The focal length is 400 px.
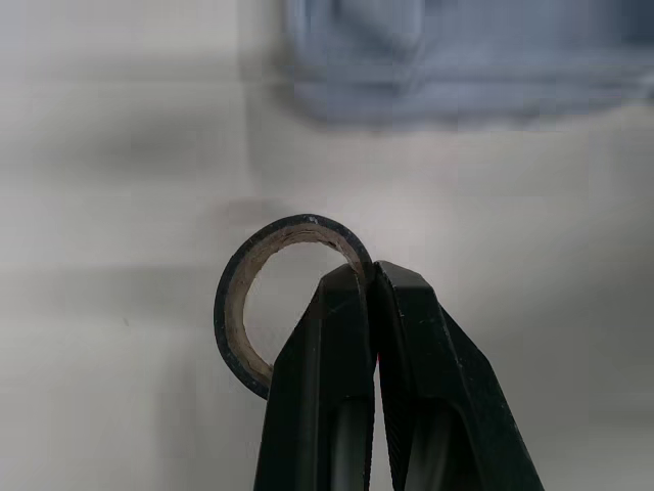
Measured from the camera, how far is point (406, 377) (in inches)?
2.41

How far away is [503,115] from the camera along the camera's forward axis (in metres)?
0.132

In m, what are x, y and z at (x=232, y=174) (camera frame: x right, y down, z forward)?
(-0.031, -0.022, 0.126)

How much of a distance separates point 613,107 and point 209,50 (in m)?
0.136

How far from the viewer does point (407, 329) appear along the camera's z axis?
0.220 ft

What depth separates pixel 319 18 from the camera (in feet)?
0.413

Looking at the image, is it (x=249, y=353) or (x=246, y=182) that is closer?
(x=249, y=353)

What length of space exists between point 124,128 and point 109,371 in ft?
0.246

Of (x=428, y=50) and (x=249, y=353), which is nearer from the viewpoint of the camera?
(x=249, y=353)

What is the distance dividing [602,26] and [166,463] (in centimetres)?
19.2

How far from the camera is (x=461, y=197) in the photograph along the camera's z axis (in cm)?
12.8

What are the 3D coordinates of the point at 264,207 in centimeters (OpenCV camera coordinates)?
(-2.0, -1.1, 12.4)

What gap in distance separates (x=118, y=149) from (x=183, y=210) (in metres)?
0.029

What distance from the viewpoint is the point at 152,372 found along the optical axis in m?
0.116

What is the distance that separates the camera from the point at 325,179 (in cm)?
12.6

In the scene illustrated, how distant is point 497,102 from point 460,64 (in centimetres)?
1.9

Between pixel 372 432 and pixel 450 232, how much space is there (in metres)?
0.078

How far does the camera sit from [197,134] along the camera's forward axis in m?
0.128

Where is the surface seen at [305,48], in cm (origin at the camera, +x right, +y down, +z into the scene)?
(-0.8, -6.1, 12.6)

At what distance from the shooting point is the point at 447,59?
12.4 centimetres

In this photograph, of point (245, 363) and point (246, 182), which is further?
point (246, 182)
